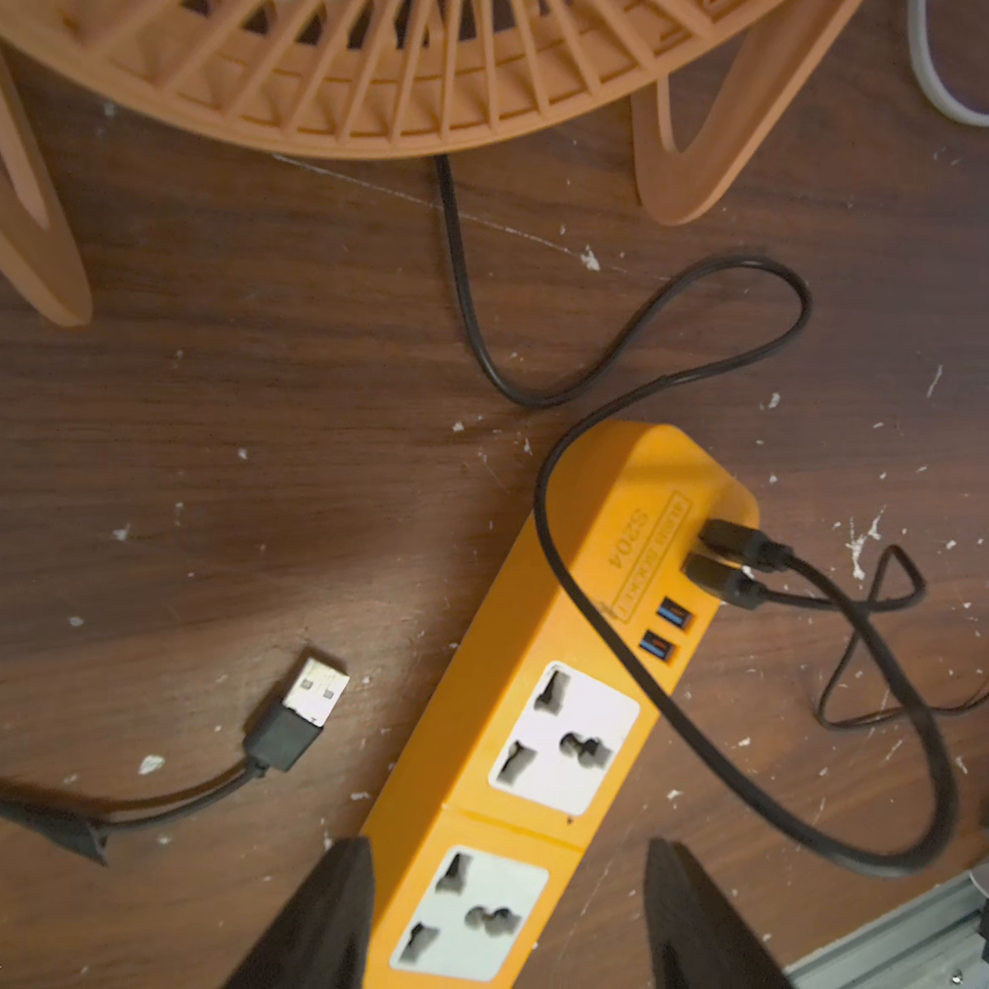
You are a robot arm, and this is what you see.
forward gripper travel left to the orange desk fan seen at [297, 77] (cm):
4.4
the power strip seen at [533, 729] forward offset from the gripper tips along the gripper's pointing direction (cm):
4.5
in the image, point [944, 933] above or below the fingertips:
below
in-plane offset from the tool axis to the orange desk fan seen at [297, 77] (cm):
3.2 to the left, 10.7 up
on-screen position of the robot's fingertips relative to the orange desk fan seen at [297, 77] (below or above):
below
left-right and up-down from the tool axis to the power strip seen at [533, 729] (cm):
0.8 to the right, 2.2 down
